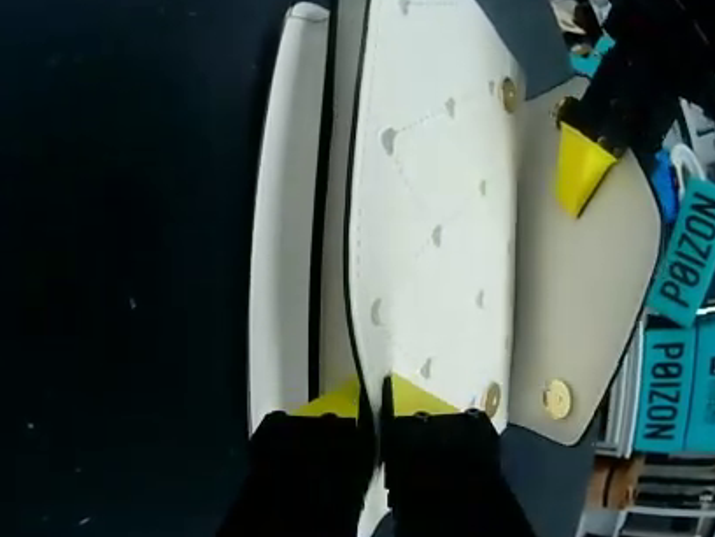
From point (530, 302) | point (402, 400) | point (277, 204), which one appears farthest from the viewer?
point (530, 302)

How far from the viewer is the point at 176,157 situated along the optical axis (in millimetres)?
122

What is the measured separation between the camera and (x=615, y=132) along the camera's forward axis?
0.393ft

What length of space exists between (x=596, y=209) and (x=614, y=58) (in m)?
0.07

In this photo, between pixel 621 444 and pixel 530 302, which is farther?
pixel 621 444

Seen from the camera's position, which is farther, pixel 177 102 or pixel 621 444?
pixel 621 444

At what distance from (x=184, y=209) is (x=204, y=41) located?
0.245 ft

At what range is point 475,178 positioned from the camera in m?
0.14

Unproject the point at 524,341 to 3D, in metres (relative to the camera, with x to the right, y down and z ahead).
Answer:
(0.084, 0.038, 0.172)

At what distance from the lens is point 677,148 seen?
808 millimetres

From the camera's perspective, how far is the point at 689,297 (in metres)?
0.61

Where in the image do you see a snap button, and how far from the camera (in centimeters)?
(552, 400), 15.1 centimeters

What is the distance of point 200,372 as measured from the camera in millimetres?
124

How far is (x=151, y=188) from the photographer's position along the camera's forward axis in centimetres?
11.6

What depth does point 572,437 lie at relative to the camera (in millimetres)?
137

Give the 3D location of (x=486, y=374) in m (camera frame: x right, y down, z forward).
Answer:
(0.059, 0.050, 0.159)

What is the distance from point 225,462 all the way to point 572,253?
0.17 m

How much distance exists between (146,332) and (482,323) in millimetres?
133
